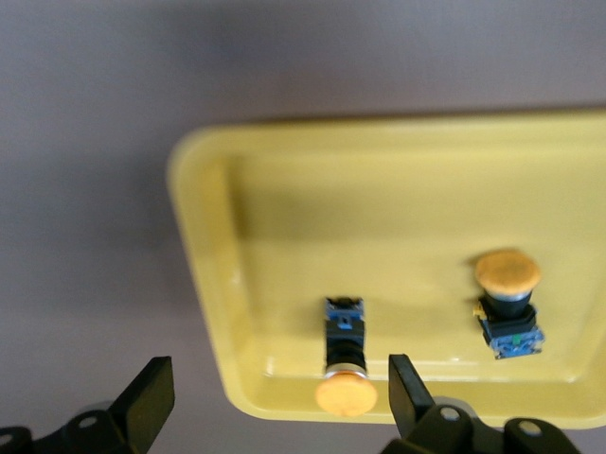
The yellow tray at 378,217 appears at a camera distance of 0.244 m.
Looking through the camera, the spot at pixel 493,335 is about 0.253 m away.
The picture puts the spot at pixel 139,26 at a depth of 0.194 m.
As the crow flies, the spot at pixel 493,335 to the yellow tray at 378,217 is 0.117 m.
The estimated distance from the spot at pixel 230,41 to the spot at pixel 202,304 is 0.177 m.
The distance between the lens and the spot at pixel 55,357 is 0.348 m.
